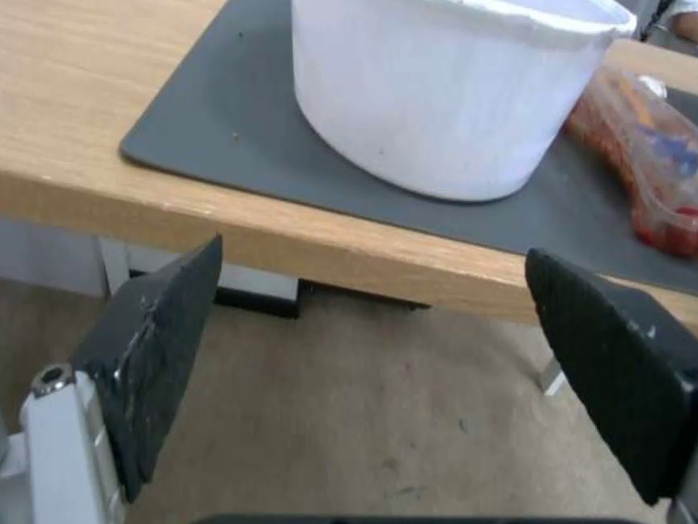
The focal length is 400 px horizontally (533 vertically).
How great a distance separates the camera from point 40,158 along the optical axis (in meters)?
0.209

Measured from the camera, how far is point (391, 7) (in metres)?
0.187

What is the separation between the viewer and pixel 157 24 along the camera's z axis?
335 mm

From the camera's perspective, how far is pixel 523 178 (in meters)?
0.271

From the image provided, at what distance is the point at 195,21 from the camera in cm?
35.4

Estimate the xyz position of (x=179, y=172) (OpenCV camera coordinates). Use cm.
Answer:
(-9.7, -3.8, 22.3)

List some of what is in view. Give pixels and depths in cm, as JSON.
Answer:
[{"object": "bowl", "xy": [440, 88], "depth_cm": 20.6}, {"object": "tray", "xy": [659, 169], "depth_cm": 26.4}, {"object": "mat", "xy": [222, 130], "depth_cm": 25.5}]

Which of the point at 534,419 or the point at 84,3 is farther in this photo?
the point at 534,419

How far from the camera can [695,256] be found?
10.77 inches

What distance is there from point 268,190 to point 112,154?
0.299 ft

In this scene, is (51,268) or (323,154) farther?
(51,268)

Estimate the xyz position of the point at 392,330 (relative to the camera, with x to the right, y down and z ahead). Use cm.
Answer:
(13.3, 15.7, 121.6)

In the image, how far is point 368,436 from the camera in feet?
3.178

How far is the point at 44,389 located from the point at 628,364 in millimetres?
118

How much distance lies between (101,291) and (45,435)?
1.183 meters

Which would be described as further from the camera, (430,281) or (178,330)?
(430,281)

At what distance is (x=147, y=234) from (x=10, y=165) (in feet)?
0.238

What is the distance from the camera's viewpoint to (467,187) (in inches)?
9.85
